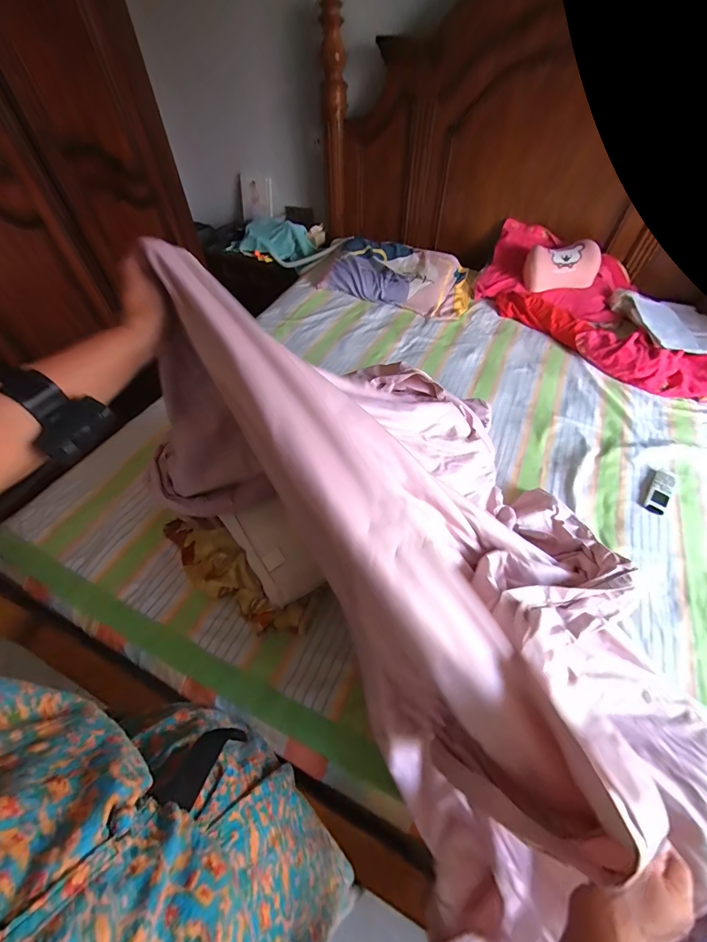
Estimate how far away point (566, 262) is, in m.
1.44
